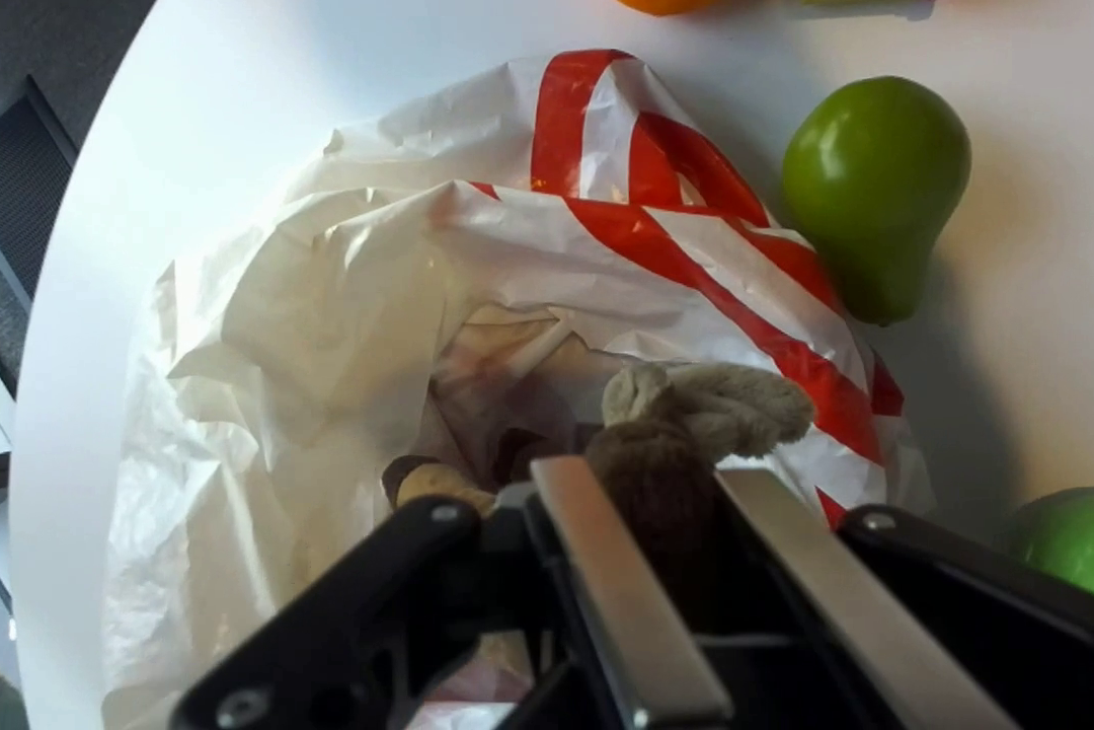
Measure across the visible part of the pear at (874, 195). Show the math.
Actual size ~ 6.6 cm
Opposite edges: (783, 158), (945, 225)
Apparent size = sqrt((945 - 783)**2 + (225 - 158)**2) = 175 px
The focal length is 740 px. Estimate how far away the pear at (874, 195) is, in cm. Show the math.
Distance = focal length * actual size / apparent size = 740 * 6.6 / 175 = 27.9 cm
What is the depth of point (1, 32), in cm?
126.6
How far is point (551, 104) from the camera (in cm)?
31.4
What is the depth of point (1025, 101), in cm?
31.0
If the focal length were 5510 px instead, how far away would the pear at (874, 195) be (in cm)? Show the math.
Distance = focal length * actual size / apparent size = 5510 * 6.6 / 175 = 207.8 cm
